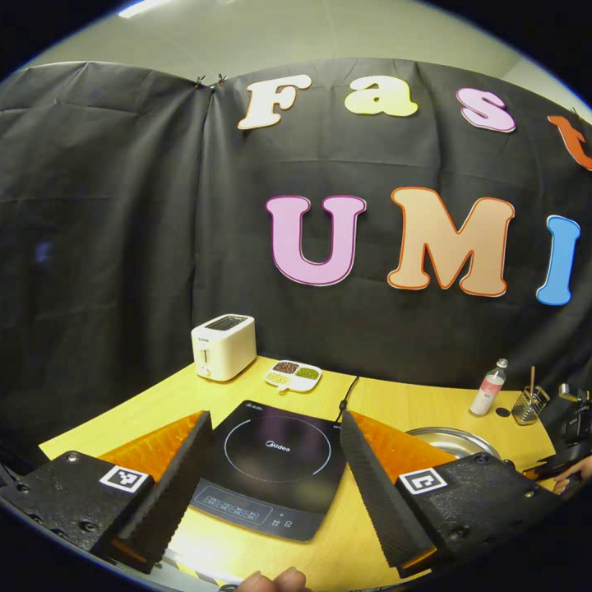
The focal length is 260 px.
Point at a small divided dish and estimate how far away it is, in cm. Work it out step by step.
Position in the image: (293, 375)
Endpoints: (265, 374), (320, 377)
Size in the image = sqrt((320 - 265)^2 + (377 - 374)^2) = 55 px
Actual size: about 16.3 cm
Depth = focal length * actual size / size in the image = 260 * 16.3 / 55 = 77.1 cm
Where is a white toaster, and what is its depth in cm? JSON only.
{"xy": [223, 347], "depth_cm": 67.3}
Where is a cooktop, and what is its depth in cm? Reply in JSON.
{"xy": [270, 460], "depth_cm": 36.3}
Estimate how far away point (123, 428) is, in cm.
43.5
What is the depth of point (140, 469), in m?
0.07
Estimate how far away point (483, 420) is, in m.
0.46
